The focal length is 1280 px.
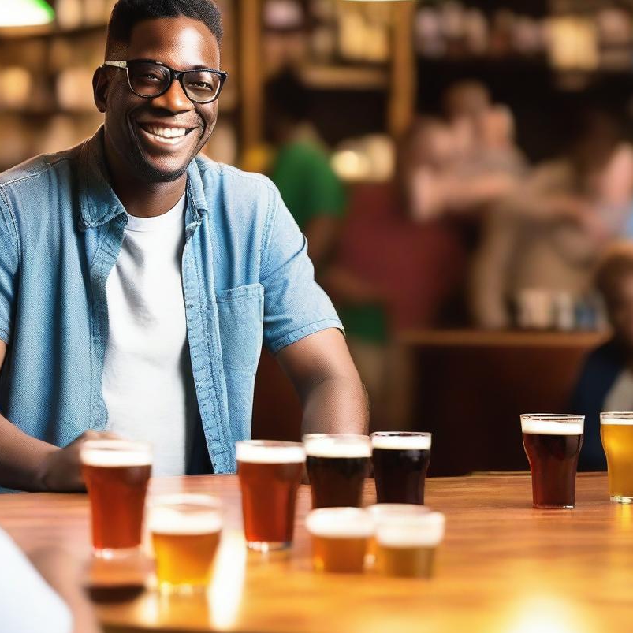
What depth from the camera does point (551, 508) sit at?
185 centimetres

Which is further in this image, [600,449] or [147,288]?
[600,449]

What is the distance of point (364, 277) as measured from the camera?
561 cm

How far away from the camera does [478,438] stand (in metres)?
5.27

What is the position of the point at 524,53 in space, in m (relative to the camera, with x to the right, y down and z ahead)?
(0.97, -1.22, 5.96)

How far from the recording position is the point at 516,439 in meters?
5.18

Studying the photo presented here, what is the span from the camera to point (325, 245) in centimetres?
554

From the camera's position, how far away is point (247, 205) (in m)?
2.51

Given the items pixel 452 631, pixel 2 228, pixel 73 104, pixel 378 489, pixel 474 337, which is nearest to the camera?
pixel 452 631

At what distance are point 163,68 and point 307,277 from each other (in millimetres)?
524

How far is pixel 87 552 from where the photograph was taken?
1.48 meters

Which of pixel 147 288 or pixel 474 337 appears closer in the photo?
pixel 147 288

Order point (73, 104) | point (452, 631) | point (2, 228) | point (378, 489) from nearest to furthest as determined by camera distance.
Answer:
1. point (452, 631)
2. point (378, 489)
3. point (2, 228)
4. point (73, 104)

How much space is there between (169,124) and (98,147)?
19 centimetres

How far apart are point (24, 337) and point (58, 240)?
19 cm

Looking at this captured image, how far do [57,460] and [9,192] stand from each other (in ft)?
2.13

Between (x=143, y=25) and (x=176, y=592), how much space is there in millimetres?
1287

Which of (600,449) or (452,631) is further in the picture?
(600,449)

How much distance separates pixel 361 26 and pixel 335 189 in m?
1.06

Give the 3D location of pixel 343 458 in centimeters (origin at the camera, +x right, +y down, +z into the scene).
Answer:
(3, 18, 162)

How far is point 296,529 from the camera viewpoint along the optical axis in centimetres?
163

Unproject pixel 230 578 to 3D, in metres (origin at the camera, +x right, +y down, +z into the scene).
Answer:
(-0.09, 0.28, 1.37)

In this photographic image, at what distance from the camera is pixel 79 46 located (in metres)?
6.52
